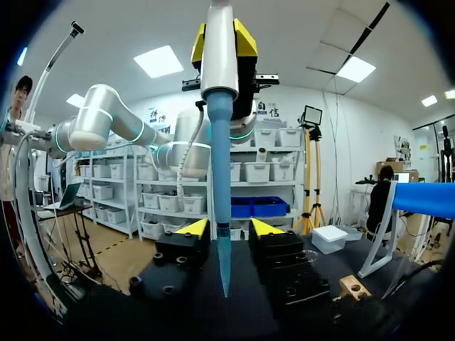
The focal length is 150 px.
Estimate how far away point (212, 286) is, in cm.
30.3
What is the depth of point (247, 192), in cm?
229.4
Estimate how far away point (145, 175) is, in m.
1.908
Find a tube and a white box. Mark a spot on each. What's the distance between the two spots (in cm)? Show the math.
Tube: pixel (220, 99), depth ≈ 7.9 cm
White box: pixel (258, 170), depth ≈ 168.0 cm
Gap across the image ≈ 33.3 cm
Depth gap = 168.0 - 7.9 = 160.1 cm
Total distance = sqrt(gap across the image^2 + depth gap^2) = sqrt(33.3^2 + 160.1^2) = 163.5 cm
